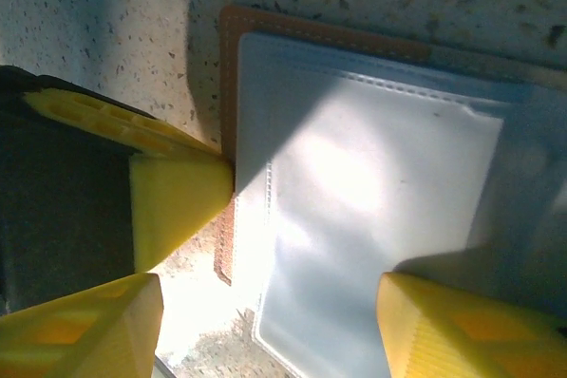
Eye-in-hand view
Reaching the grey pockets @ (377, 179) means the fingers travel 0.9 inches right, 1.2 inches up and 0.1 inches forward.
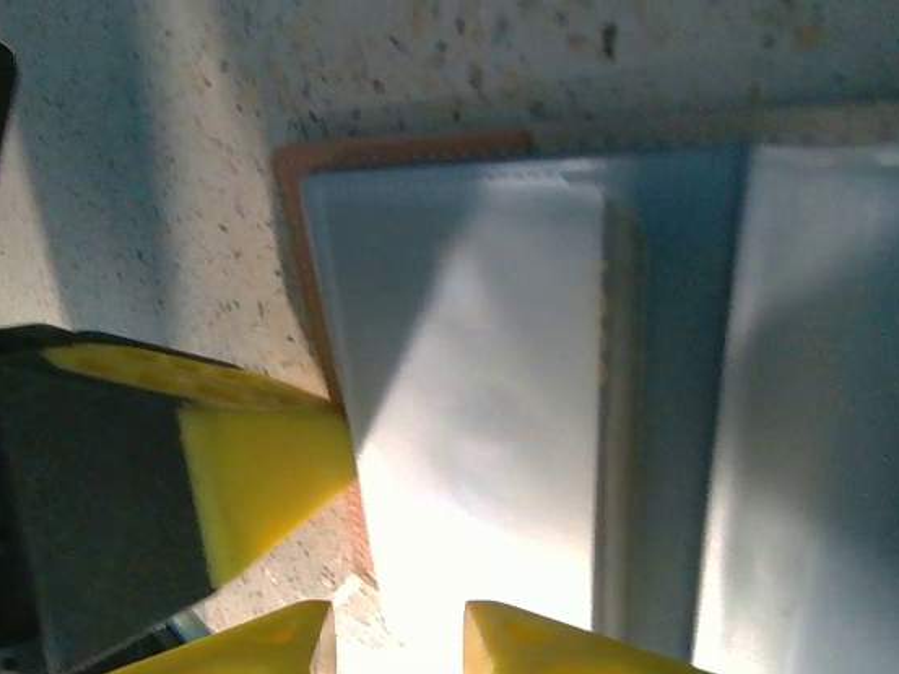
Reaching the grey pocket @ (485, 374) means the fingers travel 0.5 inches right, 1.4 inches up and 0.5 inches forward.
